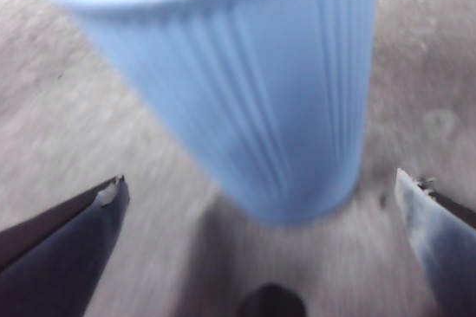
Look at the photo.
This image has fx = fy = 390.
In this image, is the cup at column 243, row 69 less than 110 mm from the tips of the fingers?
Yes
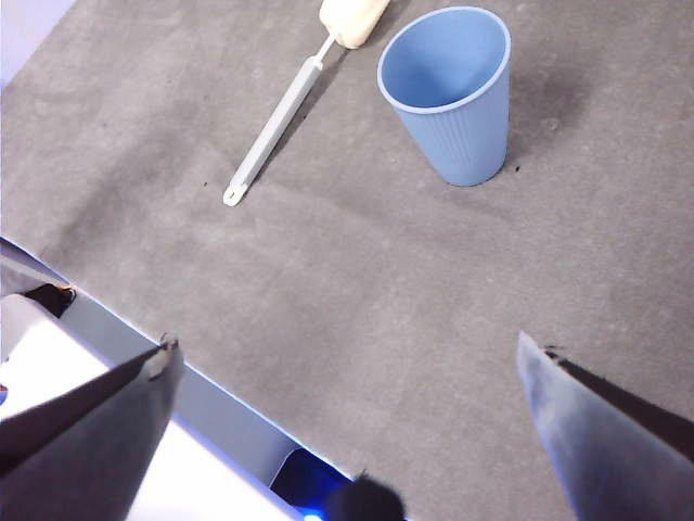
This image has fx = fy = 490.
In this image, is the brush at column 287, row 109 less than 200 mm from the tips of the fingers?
No
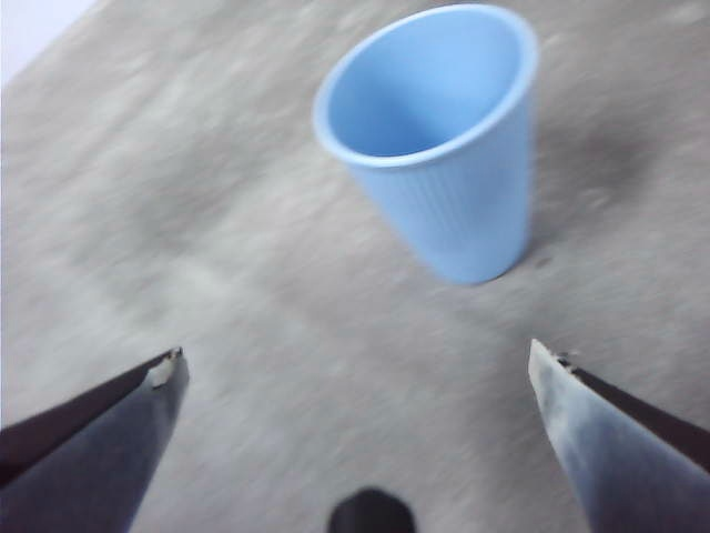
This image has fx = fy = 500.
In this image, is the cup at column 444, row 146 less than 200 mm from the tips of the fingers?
Yes
